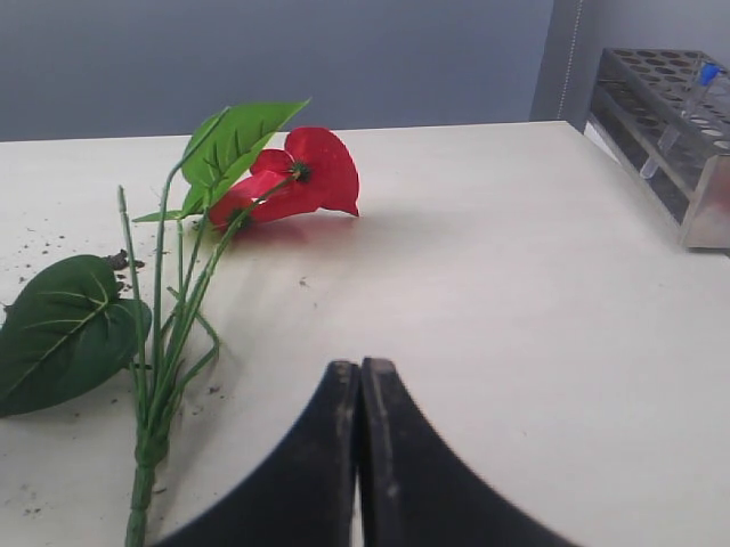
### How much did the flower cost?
Can't tell from the photo.

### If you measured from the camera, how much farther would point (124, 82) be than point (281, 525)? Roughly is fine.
about 88 cm

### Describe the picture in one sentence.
A red flower with green leaves and stems lies on the left of a pale table, with a grey rack holding a blue-capped tube at the right and a dark gripper in the foreground.

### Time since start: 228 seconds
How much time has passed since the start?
228 seconds

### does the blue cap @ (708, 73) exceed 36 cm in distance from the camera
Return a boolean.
true

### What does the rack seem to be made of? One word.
Metal

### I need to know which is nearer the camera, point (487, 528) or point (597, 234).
point (487, 528)

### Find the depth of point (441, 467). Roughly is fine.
about 8 cm

